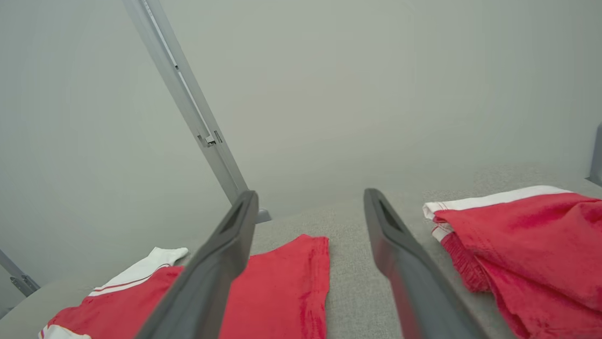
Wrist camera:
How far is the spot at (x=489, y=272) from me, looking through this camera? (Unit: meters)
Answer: Looks like 0.207 m.
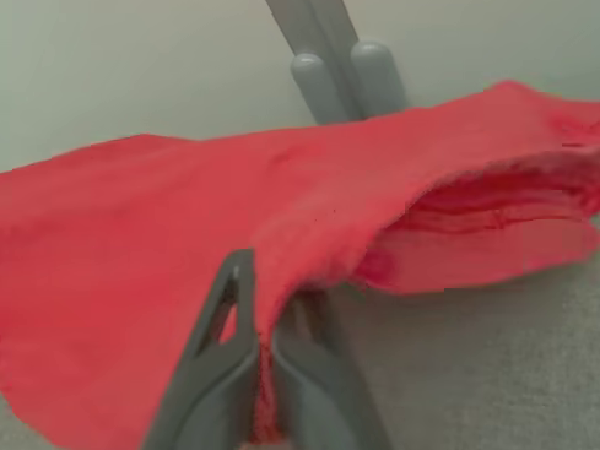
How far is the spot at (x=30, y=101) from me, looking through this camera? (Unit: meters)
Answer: Looks like 0.790 m.
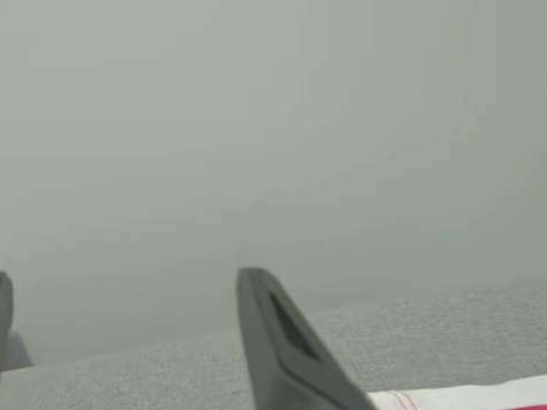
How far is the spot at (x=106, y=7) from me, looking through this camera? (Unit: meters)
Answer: Looks like 0.589 m.
